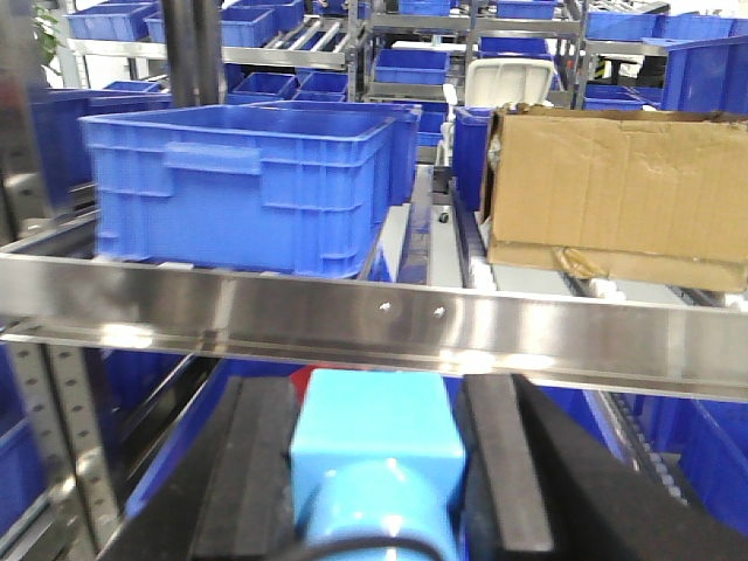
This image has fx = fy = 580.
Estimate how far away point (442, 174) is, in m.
1.490
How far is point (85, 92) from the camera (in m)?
1.069
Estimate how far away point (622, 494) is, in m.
0.075
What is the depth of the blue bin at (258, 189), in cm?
65.1
